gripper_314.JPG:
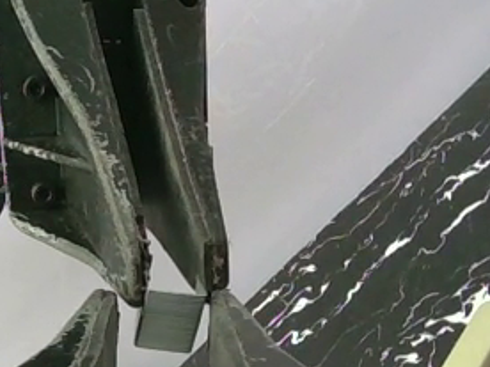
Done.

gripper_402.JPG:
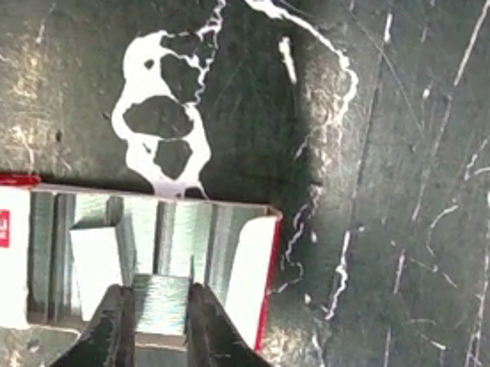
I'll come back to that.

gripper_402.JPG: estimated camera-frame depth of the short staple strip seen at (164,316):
15.2 cm
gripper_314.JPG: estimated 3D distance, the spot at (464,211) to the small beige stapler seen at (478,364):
21.4 cm
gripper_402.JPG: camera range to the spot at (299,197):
18.3 cm
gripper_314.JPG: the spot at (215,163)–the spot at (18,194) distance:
58.0 cm
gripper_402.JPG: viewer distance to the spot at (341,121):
17.9 cm
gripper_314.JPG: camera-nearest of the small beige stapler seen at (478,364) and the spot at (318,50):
the small beige stapler seen at (478,364)
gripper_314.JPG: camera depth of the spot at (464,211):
65.3 cm
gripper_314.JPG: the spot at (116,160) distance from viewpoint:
14.9 cm
